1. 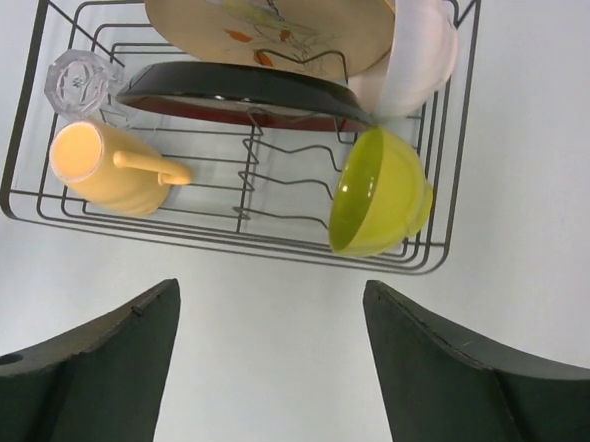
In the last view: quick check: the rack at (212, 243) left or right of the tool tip Left.
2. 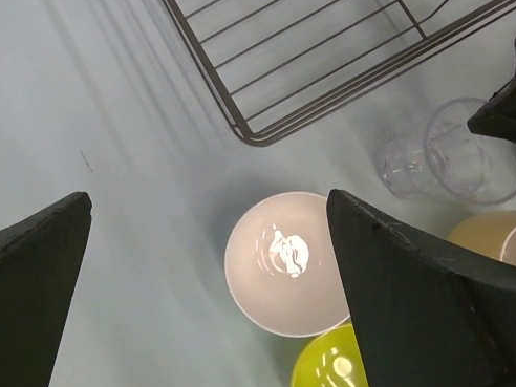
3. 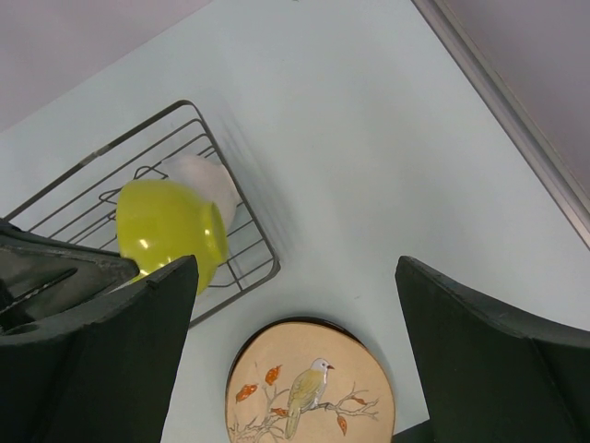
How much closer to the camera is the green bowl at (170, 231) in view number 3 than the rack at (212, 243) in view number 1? 18.2 cm.
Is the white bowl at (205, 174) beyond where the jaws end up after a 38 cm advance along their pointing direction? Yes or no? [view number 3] No.
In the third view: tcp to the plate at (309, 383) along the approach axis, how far 4.6 cm.
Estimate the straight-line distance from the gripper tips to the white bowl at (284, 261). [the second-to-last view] 25.5 cm.
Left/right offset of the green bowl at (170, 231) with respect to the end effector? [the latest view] 9.0 cm left.
